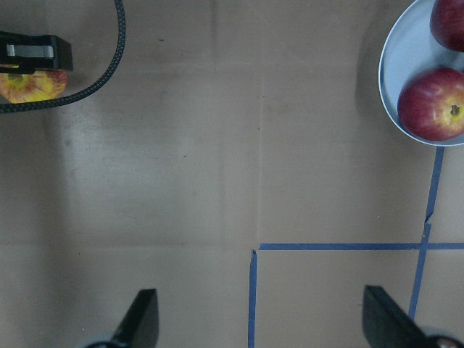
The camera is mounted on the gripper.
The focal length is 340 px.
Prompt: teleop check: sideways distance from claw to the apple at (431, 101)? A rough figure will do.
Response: right 19 cm

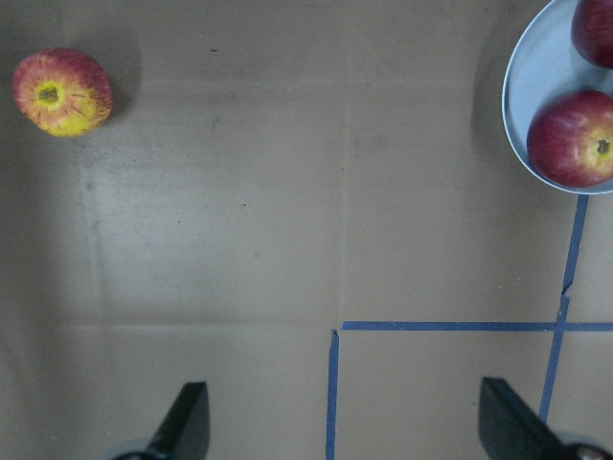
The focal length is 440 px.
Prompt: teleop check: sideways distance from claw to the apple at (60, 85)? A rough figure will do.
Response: left 20 cm

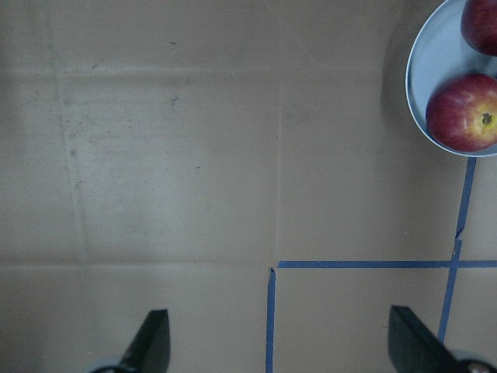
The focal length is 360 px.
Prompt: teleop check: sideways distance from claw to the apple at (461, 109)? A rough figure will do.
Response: right 19 cm

